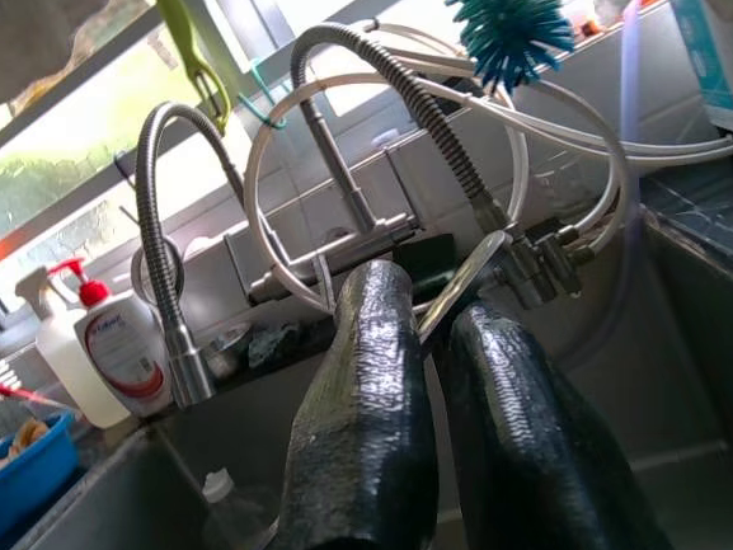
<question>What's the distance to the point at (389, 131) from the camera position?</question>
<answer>53.1 cm.</answer>
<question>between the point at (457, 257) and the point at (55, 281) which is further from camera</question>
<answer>The point at (55, 281).</answer>
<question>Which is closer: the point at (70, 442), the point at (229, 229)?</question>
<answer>The point at (70, 442).</answer>
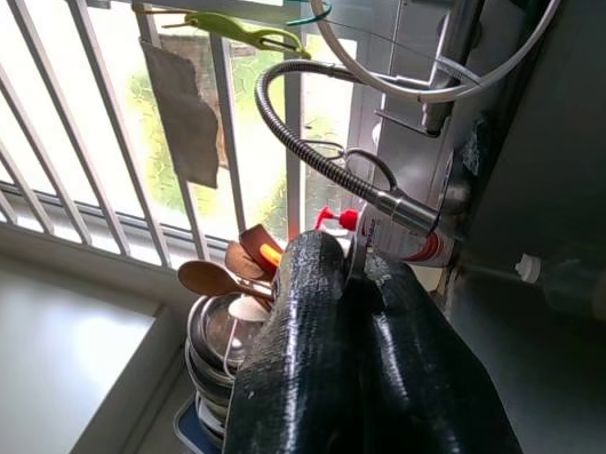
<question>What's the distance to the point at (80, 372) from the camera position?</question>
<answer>96.5 cm.</answer>
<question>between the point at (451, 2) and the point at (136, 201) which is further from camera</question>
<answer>The point at (136, 201).</answer>
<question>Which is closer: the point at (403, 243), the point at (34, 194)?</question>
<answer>The point at (403, 243).</answer>
